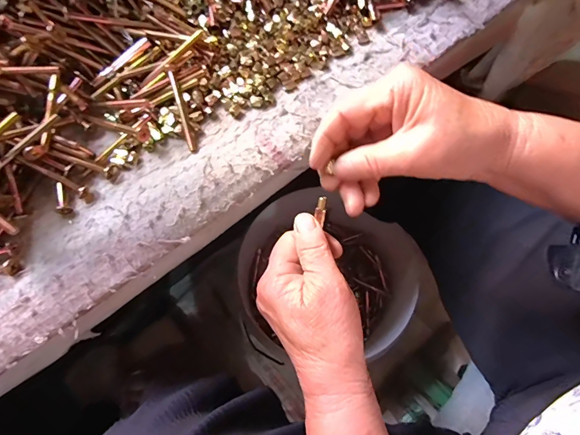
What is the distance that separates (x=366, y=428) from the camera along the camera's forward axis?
0.644 feet

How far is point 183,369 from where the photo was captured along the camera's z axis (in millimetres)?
615

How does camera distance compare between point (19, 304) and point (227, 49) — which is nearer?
point (19, 304)

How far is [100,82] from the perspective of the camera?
11.41 inches

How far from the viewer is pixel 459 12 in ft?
1.076

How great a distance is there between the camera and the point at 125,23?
0.290m

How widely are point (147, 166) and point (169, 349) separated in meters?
0.457

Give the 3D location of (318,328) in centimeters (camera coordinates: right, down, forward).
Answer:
(1.7, 6.4, 20.2)

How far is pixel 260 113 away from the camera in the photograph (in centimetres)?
29.1

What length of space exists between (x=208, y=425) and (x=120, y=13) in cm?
33.4

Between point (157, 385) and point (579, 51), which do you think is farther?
point (579, 51)

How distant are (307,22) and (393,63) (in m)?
0.085

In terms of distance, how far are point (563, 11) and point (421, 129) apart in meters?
0.392

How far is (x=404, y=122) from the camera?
0.686 feet

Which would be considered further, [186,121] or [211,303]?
[211,303]

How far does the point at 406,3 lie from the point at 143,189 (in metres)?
0.291

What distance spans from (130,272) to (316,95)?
0.202 metres

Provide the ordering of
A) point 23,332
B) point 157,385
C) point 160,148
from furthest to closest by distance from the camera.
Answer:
point 157,385, point 160,148, point 23,332

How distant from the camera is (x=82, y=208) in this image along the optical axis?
0.843ft

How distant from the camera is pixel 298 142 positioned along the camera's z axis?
11.02 inches

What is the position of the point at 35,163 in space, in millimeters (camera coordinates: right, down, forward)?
(-181, -38, 249)

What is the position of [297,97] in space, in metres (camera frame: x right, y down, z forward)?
(0.006, -0.101, 0.294)

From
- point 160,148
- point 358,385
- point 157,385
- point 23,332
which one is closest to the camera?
point 358,385
